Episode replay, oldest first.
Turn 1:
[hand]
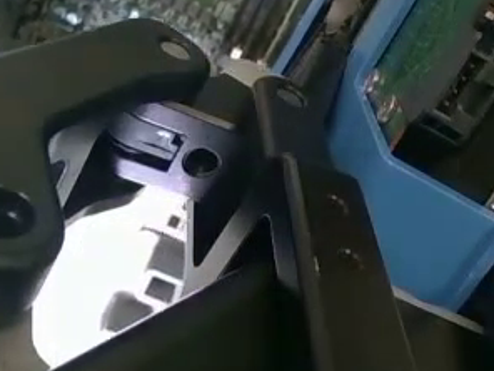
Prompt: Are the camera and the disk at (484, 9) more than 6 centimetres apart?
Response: Yes.

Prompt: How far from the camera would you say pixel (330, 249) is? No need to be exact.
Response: 9 centimetres.

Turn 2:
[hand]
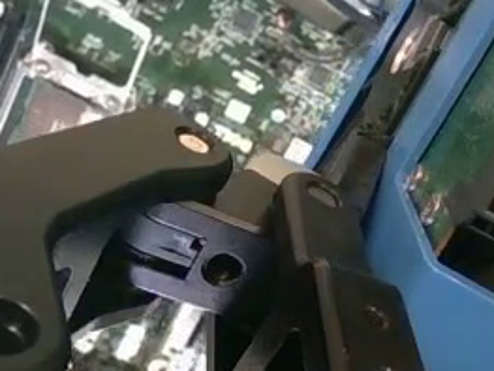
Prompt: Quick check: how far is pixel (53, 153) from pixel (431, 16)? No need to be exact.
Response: 10 centimetres.

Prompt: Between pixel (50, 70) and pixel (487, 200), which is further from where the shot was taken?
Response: Pixel (50, 70).

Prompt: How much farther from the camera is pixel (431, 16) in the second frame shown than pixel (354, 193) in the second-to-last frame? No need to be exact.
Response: 7 centimetres.

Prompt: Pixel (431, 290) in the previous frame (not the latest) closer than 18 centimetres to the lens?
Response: Yes.

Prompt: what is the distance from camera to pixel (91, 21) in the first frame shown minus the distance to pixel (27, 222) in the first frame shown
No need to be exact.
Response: 43 centimetres.

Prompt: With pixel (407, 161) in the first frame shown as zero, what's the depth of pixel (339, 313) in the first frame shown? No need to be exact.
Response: -4 centimetres.

